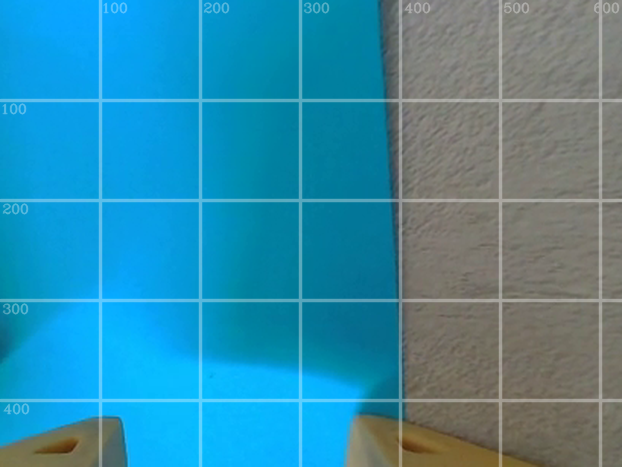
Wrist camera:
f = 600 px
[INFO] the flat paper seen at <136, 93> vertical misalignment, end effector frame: 4.9 cm up
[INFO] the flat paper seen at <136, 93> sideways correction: 1.7 cm to the left
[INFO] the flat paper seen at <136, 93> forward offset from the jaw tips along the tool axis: 2.3 cm
